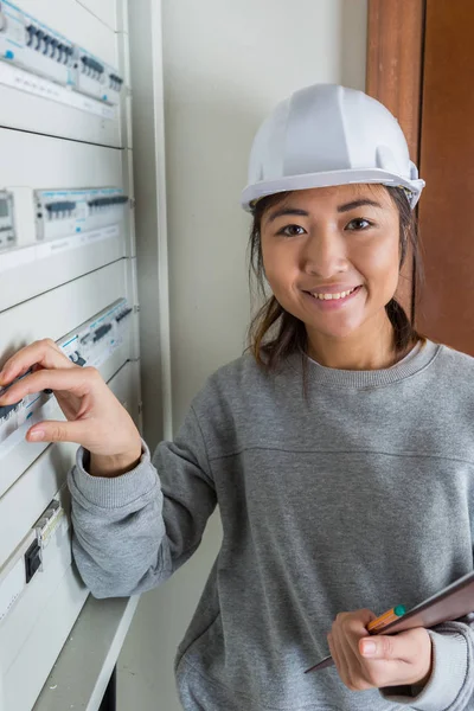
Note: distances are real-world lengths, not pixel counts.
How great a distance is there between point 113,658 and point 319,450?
396 mm

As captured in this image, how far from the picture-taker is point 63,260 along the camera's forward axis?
0.91m

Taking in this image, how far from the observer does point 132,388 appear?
50.7 inches

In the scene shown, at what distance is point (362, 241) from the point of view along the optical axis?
36.6 inches

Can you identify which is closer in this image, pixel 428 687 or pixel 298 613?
pixel 428 687

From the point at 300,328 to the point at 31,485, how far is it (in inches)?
18.6

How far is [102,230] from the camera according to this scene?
1.07 meters

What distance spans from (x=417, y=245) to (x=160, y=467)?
0.54 metres

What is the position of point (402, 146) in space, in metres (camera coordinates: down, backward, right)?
(-0.27, -0.97, 0.22)

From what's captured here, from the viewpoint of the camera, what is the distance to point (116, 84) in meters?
1.13

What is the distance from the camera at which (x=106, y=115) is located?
109 cm

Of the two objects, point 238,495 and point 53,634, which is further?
point 238,495

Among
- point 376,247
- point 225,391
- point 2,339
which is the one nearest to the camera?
point 2,339

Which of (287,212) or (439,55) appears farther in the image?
(439,55)

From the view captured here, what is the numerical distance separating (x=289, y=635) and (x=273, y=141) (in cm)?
67

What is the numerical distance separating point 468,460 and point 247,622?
0.40 m

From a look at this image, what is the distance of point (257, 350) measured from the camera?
112 centimetres

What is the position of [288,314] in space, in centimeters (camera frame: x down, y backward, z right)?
(-6, -113, 8)

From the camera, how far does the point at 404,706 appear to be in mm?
990

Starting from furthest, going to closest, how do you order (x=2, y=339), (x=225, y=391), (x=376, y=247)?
(x=225, y=391), (x=376, y=247), (x=2, y=339)

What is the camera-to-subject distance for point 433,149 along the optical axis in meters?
1.20

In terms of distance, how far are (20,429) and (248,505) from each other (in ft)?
1.29

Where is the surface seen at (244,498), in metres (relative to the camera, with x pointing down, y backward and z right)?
(0.22, -1.12, 0.01)
